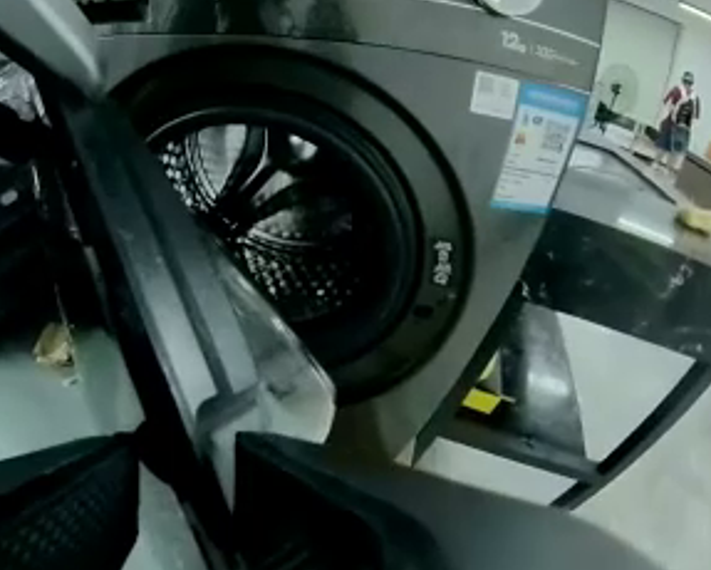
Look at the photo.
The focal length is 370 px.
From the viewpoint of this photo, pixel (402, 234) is 15.1 in away.
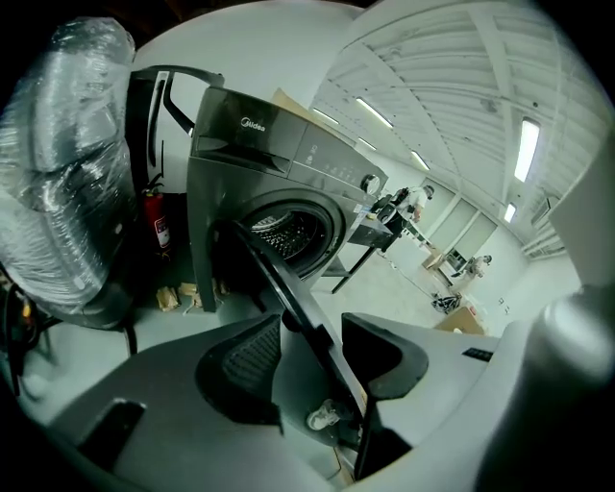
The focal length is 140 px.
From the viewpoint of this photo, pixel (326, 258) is 25.6 in away.
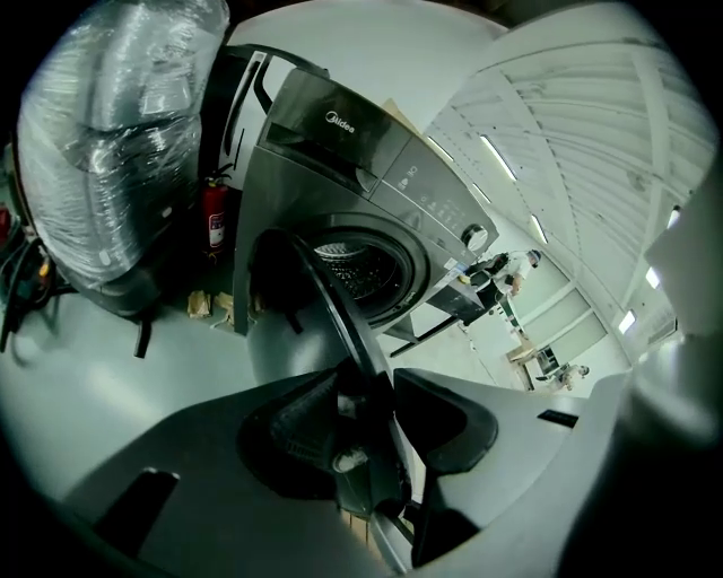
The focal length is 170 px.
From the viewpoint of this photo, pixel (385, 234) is 13.1 in away.
